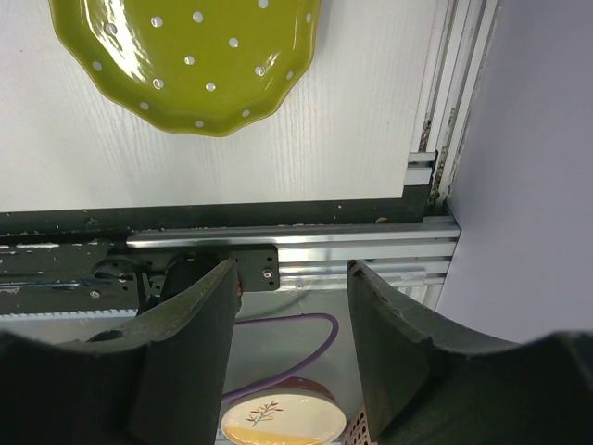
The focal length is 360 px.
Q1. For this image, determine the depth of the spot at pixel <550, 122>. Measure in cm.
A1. 27.5 centimeters

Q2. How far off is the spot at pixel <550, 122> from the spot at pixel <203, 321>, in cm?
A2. 30.4 centimeters

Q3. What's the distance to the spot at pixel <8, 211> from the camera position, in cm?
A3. 38.2 centimeters

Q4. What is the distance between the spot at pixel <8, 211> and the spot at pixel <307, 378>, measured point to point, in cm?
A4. 46.4 centimeters

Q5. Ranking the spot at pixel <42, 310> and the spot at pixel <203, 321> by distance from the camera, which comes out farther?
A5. the spot at pixel <42, 310>

